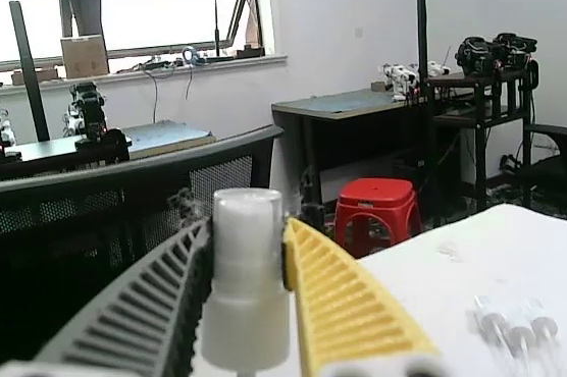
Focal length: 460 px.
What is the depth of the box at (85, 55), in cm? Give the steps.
Real size ≈ 15.8 cm
Endpoints: (63, 59), (105, 53)
Size in pixels = sqrt((105 - 63)^2 + (59 - 53)^2) = 42 px
Distance from the camera = focal length * real size / size in pixels = 460 * 15.8 / 42 = 173.0 cm
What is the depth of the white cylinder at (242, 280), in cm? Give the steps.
Real size ≈ 1.8 cm
Endpoints: (212, 280), (281, 280)
Size in pixels = 281 - 212 = 69 px
Distance from the camera = focal length * real size / size in pixels = 460 * 1.8 / 69 = 12.0 cm
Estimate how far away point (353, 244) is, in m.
1.712
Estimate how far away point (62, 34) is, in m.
1.862
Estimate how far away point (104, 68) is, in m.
1.852
